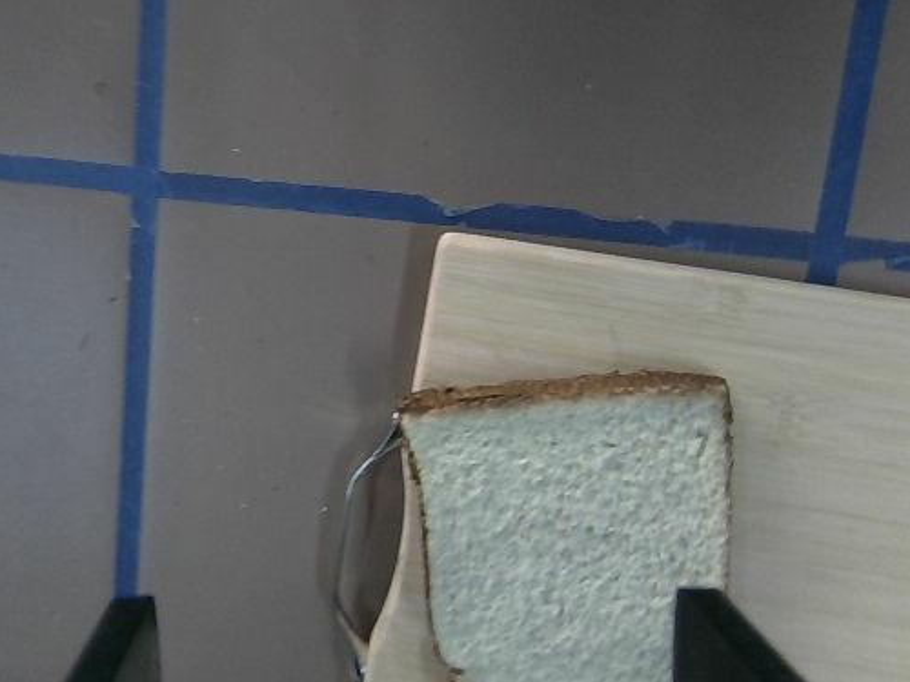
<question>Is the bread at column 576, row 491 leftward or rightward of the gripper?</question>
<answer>right</answer>
